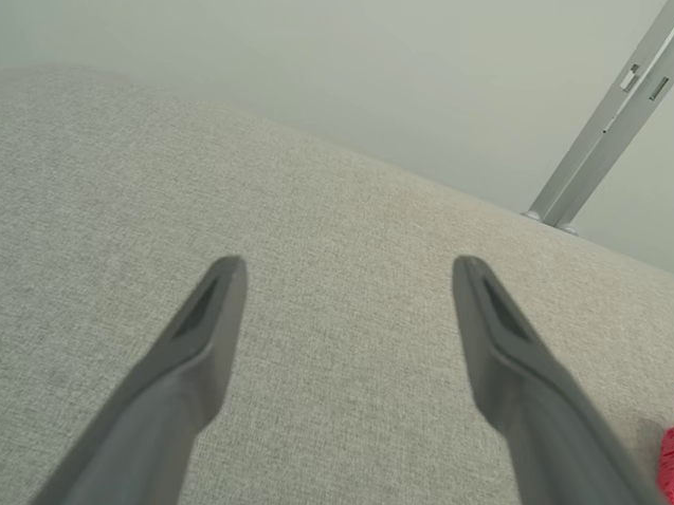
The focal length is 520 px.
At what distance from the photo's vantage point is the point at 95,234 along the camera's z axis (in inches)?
11.50

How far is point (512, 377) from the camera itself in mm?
79

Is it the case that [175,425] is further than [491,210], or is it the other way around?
[491,210]

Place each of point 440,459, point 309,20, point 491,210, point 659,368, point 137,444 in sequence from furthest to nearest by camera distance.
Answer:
point 309,20
point 491,210
point 659,368
point 440,459
point 137,444

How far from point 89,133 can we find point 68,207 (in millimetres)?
97

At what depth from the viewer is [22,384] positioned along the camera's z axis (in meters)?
0.215

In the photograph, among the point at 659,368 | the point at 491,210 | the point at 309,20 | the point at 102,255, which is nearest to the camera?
the point at 102,255

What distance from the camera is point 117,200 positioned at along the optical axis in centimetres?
32.1

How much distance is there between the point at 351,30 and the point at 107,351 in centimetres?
61.9

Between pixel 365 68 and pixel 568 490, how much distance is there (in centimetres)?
75.0

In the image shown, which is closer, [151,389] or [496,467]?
[151,389]

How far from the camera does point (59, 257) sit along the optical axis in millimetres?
271

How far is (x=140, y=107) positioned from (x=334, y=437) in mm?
330

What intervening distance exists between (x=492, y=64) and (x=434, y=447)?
62.1cm

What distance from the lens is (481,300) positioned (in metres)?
0.091

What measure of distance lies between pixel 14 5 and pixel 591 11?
33.11 inches

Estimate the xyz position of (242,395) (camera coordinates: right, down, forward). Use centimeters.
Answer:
(-4.4, 6.7, 24.3)

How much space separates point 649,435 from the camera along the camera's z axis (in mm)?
304

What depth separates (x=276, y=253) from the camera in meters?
0.326

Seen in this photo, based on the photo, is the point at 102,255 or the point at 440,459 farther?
the point at 102,255

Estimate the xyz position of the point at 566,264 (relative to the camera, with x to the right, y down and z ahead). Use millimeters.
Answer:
(201, 10, 446)

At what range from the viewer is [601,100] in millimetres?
736

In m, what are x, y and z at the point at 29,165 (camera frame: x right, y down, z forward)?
(-0.196, -0.056, 0.324)
